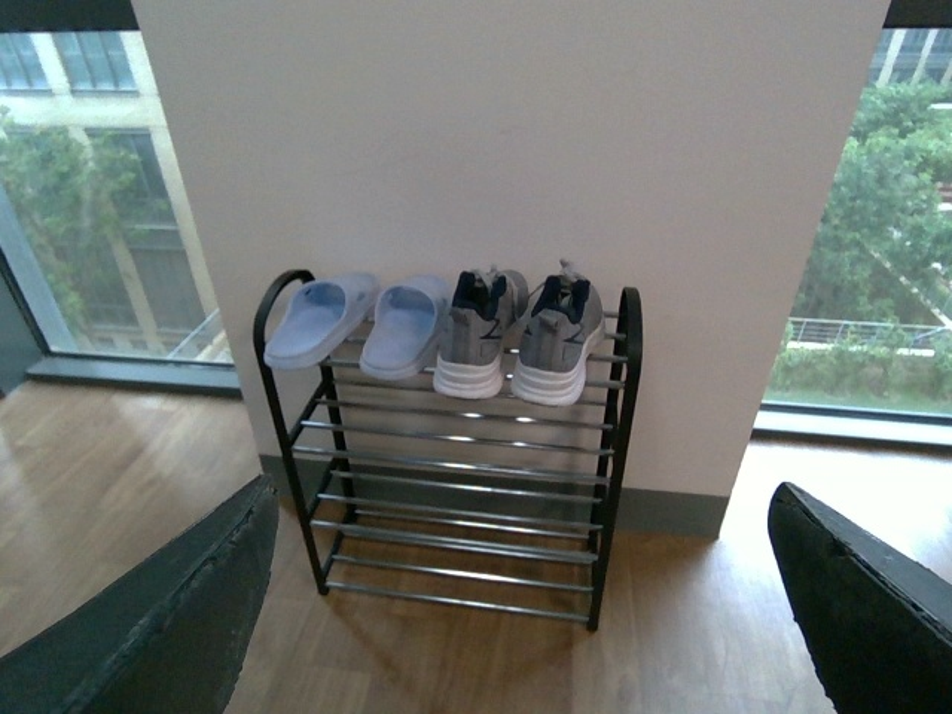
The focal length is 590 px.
Q: Which side edge of the image, left or right, would the pale blue slide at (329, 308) reach if pushed sideways along the longest route out?
a) left
b) right
A: b) right
Q: Want the pale blue slide closer to the image centre? Push it from which side, left or right?
a) left
b) right
A: a) left
